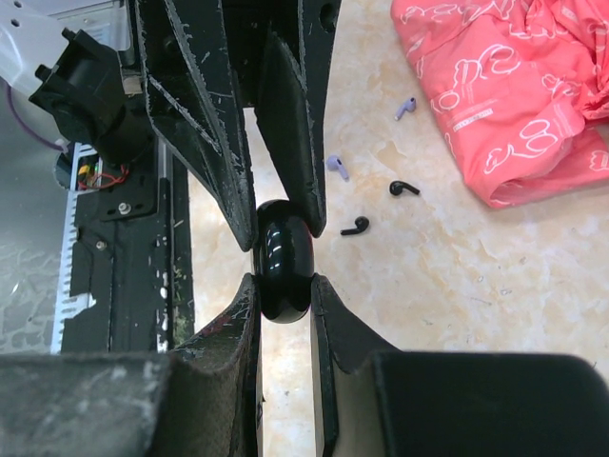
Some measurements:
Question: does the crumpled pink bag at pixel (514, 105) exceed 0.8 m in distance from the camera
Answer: no

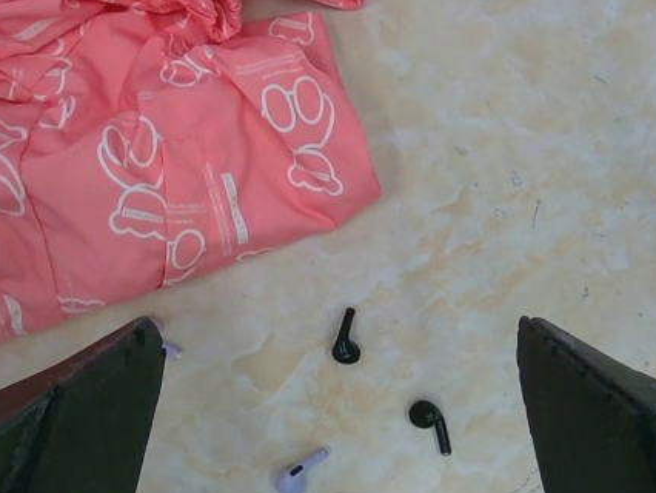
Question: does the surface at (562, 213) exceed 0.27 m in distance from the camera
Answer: yes

